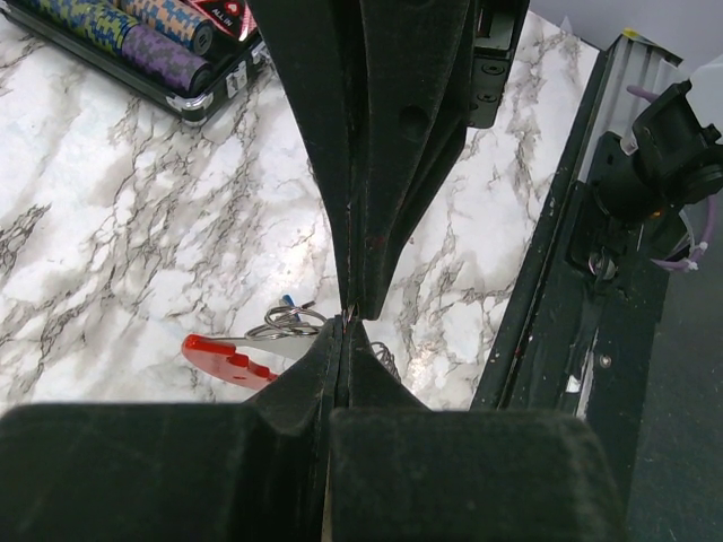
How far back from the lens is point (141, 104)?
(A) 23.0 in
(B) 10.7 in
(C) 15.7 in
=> (C) 15.7 in
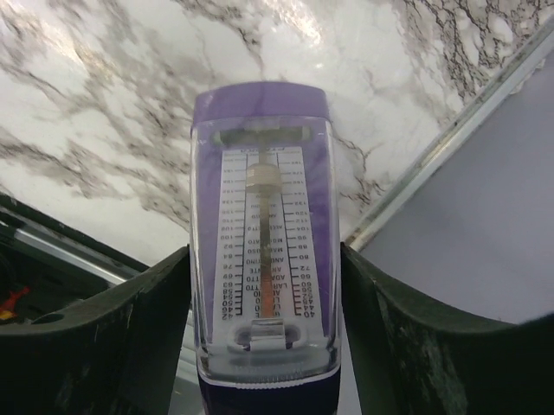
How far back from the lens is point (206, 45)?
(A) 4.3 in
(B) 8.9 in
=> (B) 8.9 in
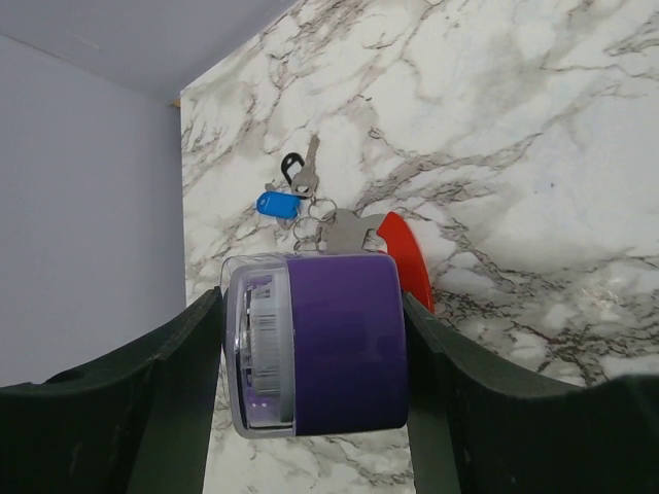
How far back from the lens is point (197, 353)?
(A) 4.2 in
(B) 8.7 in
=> (A) 4.2 in
